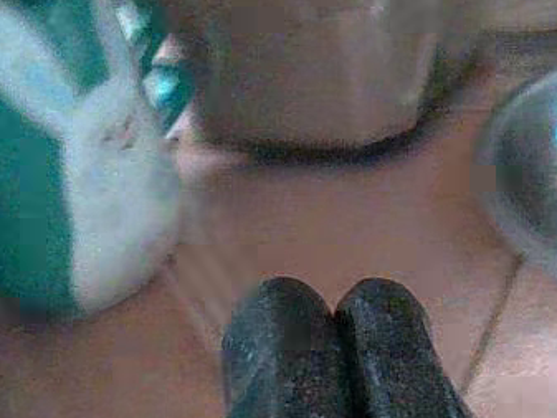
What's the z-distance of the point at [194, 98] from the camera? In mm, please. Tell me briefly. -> From where the picture was taken, the point at [194, 98] is about 272 mm away.
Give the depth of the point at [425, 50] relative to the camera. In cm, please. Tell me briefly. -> The distance between the lens and the point at [425, 50] is 23.6 cm.
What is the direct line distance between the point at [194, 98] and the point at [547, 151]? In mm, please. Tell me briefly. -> The Euclidean distance from the point at [194, 98] to the point at [547, 151] measures 137 mm.
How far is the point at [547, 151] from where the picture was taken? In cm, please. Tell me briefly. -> Seen from the camera, the point at [547, 151] lies at a depth of 20.1 cm.
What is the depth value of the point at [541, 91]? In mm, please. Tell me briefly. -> The range from the camera to the point at [541, 91] is 205 mm.
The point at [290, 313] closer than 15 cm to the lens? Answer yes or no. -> yes
